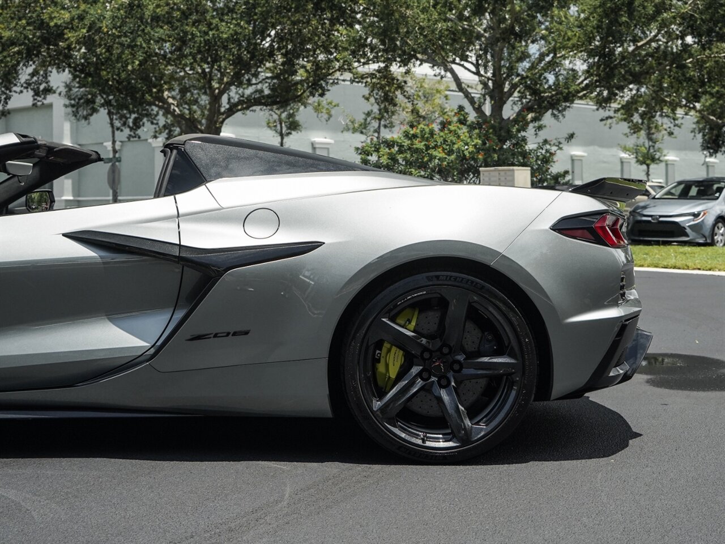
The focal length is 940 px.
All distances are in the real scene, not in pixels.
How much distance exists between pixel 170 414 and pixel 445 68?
2190 centimetres

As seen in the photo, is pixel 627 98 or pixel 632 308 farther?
pixel 627 98

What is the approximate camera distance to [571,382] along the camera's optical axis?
379 cm

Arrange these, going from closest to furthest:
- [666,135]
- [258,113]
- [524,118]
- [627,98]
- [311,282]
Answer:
[311,282] < [524,118] < [627,98] < [258,113] < [666,135]

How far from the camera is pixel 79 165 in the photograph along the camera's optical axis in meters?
4.27

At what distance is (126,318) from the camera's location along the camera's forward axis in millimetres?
3705

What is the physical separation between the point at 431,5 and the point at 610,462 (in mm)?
19834

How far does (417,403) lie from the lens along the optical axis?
3814 mm

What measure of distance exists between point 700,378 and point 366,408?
287cm

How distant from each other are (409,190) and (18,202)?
1.64 metres

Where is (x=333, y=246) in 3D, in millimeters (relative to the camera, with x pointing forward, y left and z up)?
(3686, 114, 101)

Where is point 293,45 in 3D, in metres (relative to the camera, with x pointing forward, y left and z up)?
(22.55, 1.65, 5.44)

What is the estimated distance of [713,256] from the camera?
630 inches

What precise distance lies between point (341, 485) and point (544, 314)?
3.41 ft

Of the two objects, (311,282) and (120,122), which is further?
(120,122)

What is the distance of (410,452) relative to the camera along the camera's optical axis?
12.3 ft

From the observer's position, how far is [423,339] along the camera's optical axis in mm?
3758

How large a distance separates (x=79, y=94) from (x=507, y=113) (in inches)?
1299

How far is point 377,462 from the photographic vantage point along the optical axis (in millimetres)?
3852

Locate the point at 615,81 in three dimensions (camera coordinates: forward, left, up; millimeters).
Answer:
(22797, -6131, 4607)

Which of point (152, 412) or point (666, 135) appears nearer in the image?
point (152, 412)

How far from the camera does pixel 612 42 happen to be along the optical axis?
71.7 feet

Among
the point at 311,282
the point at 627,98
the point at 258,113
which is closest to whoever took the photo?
the point at 311,282
